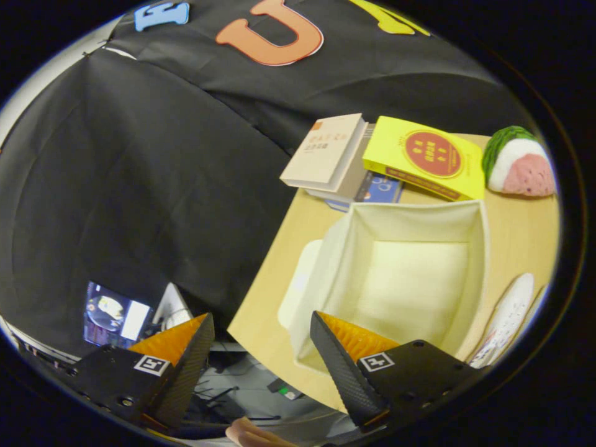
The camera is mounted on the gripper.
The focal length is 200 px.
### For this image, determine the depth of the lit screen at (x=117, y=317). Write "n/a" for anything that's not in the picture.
Roughly 378 millimeters

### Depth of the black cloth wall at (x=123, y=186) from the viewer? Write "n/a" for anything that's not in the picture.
Roughly 495 millimeters

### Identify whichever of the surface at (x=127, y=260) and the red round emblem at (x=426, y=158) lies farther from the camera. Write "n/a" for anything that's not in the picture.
The surface at (x=127, y=260)

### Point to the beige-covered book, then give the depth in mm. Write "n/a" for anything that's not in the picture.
(x=325, y=152), 445 millimeters

